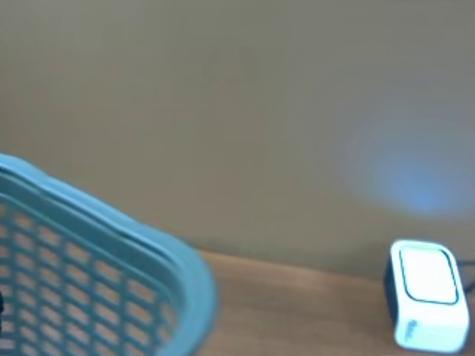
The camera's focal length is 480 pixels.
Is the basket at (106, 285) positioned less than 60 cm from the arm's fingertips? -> Yes.
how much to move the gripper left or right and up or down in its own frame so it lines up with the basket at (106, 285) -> Left: 10.8 cm / down: 21.6 cm.
